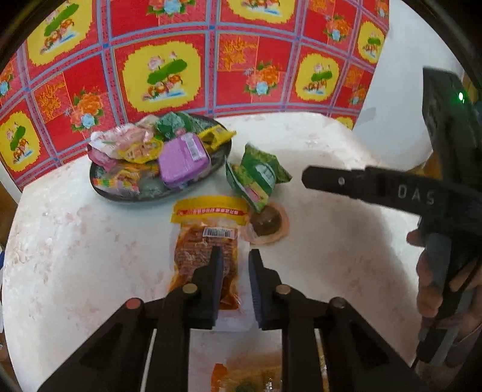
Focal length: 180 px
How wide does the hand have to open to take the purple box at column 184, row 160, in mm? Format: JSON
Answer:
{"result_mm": 46}
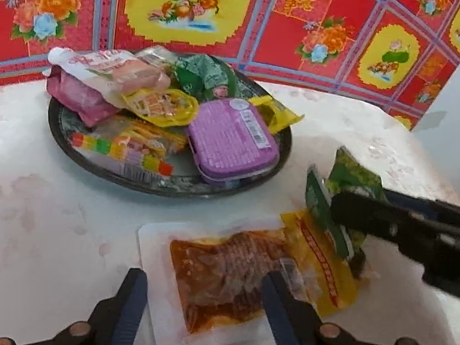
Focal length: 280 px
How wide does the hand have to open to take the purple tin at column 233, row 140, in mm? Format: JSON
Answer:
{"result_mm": 47}
